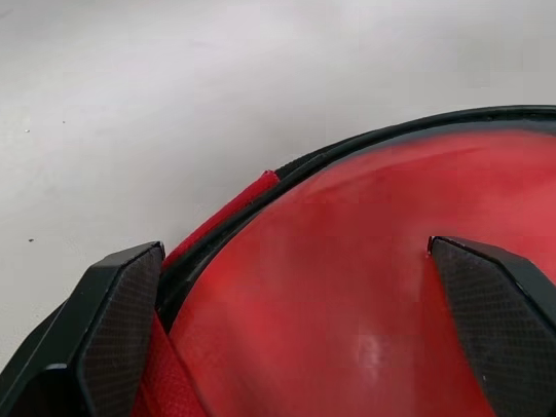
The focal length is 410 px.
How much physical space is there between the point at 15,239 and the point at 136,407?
0.269 ft

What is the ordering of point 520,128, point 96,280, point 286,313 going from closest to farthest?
point 96,280 → point 286,313 → point 520,128

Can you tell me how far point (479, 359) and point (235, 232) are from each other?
63mm

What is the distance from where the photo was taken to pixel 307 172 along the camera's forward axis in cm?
12.2

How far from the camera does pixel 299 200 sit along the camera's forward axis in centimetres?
11.4

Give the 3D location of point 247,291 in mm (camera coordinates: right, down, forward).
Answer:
(-8, 21, 99)

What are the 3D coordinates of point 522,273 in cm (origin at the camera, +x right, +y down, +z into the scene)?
(4.5, 1.2, 7.6)

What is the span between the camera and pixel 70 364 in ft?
0.182

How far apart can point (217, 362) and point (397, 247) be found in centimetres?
5.5

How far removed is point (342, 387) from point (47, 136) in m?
0.145

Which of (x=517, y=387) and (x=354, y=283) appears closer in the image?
(x=517, y=387)

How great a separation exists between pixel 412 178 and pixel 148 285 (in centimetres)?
7.9

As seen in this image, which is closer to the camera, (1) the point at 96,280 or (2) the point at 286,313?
(1) the point at 96,280

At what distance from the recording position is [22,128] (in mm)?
161

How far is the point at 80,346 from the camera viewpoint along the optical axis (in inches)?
2.29

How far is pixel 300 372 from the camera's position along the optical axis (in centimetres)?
9.1

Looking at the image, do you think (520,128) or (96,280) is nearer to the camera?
(96,280)

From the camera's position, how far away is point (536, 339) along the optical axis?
6.7 centimetres

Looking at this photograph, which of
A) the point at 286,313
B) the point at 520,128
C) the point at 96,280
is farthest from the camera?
the point at 520,128

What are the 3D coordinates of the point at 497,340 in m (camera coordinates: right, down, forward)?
(0.041, 0.025, 0.077)

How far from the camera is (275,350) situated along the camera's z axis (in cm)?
9.2

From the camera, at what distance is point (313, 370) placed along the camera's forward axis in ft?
0.299

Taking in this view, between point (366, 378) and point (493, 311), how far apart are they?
0.031 metres
